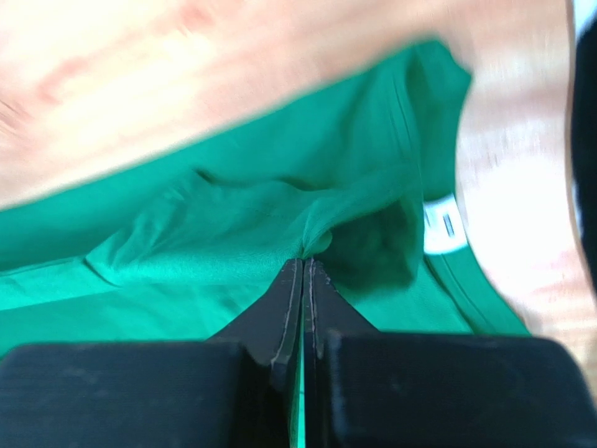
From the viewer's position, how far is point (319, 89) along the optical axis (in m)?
0.24

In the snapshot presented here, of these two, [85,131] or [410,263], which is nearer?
[410,263]

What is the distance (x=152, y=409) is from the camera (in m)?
0.03

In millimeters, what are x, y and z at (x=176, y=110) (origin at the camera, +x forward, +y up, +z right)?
(269, 76, -82)

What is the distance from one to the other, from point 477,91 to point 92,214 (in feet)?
0.93

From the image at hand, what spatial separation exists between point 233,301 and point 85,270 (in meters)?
0.12

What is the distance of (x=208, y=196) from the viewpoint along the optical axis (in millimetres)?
278

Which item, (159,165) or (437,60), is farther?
(159,165)

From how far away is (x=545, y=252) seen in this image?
0.22 meters

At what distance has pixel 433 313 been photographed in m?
0.25

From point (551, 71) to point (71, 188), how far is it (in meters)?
0.33

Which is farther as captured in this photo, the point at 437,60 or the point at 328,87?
the point at 328,87

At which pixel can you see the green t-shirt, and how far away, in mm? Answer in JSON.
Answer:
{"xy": [217, 234], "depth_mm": 278}

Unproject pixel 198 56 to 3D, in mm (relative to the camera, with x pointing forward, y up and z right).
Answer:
(255, 107, -64)

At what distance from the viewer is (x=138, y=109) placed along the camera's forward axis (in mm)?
277

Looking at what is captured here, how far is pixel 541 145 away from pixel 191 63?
214 millimetres

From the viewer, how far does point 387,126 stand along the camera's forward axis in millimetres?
230

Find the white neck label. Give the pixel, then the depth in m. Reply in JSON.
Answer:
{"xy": [444, 226], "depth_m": 0.236}

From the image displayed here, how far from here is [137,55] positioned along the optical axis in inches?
10.53
